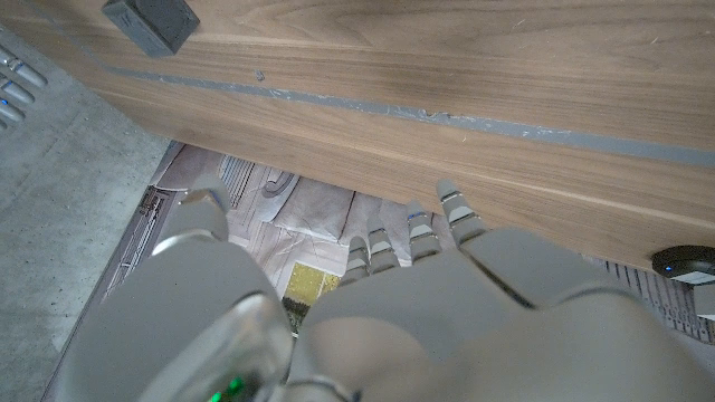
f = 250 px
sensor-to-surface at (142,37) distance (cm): 29
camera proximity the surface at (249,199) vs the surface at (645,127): surface at (645,127)
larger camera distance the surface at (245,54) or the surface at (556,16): surface at (245,54)
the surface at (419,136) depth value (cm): 34
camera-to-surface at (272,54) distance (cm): 31
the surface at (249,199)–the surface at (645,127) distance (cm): 69
